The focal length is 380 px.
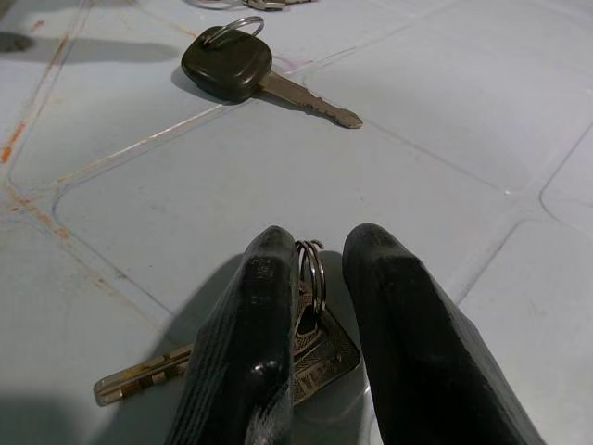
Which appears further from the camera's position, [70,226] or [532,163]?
[532,163]

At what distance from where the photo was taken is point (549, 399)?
0.312 feet

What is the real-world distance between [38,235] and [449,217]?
0.132 metres

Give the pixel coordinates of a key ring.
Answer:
[314, 271]

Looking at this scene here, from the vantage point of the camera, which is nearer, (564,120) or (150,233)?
(150,233)

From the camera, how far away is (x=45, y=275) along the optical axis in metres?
0.101

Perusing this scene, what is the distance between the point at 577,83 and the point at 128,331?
0.809 ft

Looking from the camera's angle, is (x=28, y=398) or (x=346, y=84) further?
(x=346, y=84)

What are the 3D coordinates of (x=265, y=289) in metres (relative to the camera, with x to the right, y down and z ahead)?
(-0.005, 0.013, 0.069)

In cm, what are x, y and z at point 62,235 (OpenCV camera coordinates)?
(-6.8, 0.6, 10.9)

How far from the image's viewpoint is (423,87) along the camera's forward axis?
0.177m

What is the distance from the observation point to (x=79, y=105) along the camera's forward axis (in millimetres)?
148

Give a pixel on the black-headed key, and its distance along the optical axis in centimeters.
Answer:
(227, 63), 15.8 centimeters

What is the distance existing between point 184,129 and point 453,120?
11.5 centimetres

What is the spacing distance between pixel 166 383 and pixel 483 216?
0.377 feet

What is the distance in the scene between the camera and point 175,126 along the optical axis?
0.147m

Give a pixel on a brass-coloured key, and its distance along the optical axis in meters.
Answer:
[314, 362], 0.094 meters

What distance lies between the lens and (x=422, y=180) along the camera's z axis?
143mm

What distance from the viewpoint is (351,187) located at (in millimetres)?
137

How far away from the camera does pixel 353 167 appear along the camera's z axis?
14.4 centimetres
